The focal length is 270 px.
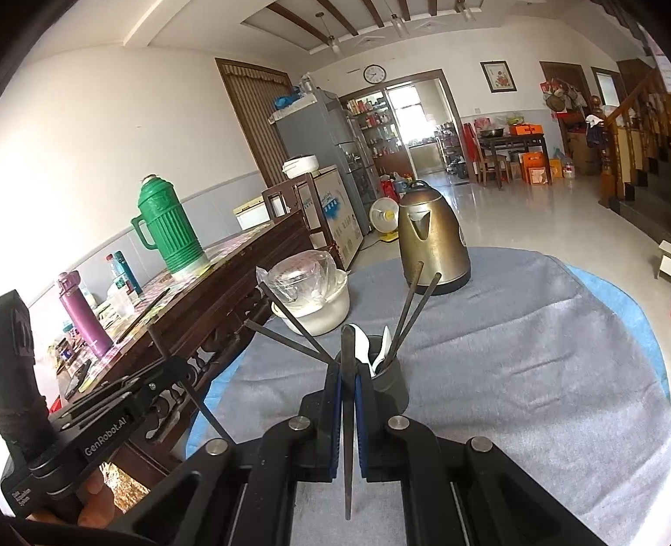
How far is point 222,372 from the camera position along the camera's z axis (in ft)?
1.86

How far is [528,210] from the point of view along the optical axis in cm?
223.8

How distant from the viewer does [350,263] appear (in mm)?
2493

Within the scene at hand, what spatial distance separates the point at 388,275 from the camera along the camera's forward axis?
0.71 metres

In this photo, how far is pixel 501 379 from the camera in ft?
0.99

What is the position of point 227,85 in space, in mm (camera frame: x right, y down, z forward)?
(-1108, -1955, 2108)

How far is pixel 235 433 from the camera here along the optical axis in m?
0.38

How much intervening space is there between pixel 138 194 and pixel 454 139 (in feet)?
14.92

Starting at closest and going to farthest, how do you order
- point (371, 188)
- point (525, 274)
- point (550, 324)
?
1. point (550, 324)
2. point (525, 274)
3. point (371, 188)

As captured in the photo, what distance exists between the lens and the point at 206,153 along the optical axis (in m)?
1.86

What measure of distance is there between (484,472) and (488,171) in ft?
14.90

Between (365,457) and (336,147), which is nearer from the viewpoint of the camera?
(365,457)

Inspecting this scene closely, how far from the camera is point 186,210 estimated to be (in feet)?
5.40

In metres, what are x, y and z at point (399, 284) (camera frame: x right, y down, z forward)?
(0.157, 0.027, 0.646)

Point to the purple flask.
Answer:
(81,315)

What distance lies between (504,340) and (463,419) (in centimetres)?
15.7

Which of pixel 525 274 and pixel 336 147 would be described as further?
pixel 336 147

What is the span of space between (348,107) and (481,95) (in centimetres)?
224.7
